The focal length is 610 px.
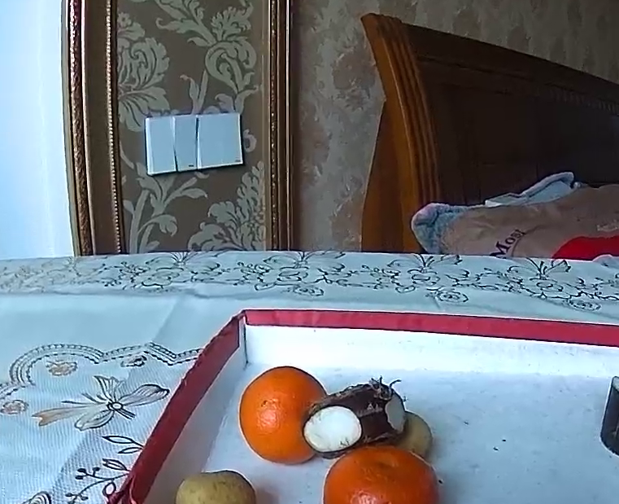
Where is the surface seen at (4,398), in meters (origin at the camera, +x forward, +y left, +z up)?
(0.330, 0.186, -0.081)

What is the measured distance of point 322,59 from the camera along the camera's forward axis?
3.905ft

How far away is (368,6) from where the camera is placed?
1.25 m

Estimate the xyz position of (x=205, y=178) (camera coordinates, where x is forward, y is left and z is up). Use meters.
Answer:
(1.007, 0.172, 0.125)

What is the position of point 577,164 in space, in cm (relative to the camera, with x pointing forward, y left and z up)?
(176.2, -81.9, 30.1)

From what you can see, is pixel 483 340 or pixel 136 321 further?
pixel 136 321

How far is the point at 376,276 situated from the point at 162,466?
0.36 m

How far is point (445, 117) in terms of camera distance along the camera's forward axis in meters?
1.29

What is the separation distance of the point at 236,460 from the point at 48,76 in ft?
2.42

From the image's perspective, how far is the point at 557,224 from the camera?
119.6cm

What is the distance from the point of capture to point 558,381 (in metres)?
0.34

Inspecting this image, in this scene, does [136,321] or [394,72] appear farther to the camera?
[394,72]

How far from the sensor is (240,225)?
1071 millimetres

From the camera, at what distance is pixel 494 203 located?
1.39 metres

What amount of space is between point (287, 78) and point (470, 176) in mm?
504

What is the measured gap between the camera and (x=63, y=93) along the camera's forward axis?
81.3 cm

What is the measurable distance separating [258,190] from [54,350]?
0.71 meters

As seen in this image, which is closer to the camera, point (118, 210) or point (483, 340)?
point (483, 340)

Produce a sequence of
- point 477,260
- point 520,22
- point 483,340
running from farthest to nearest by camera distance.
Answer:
1. point 520,22
2. point 477,260
3. point 483,340

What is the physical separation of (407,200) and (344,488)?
1.06 meters

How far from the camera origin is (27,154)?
82.8cm

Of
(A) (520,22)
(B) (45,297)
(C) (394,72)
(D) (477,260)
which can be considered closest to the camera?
(B) (45,297)

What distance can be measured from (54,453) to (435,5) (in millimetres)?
1393
